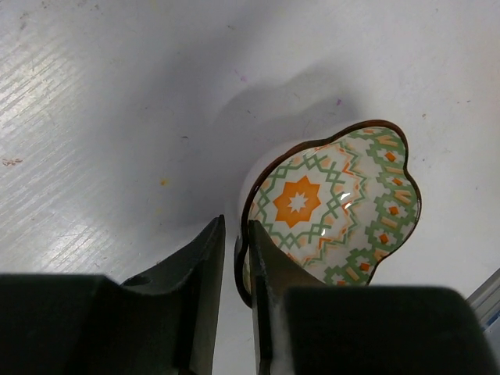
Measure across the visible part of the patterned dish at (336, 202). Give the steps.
Actual size ≈ 8.9 cm
Edges: (241, 221), (419, 195)
Size in pixels = √((419 − 241)² + (221 − 195)²) = 180 px
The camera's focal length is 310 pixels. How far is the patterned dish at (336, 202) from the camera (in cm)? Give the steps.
Depth = focal length × actual size ÷ size in pixels = 310 × 8.9 ÷ 180 = 15.3 cm
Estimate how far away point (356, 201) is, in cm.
16.0
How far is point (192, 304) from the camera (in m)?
0.068
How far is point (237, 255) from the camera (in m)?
0.155
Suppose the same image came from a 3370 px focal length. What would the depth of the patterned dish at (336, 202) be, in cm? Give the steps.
Depth = focal length × actual size ÷ size in pixels = 3370 × 8.9 ÷ 180 = 166.6 cm
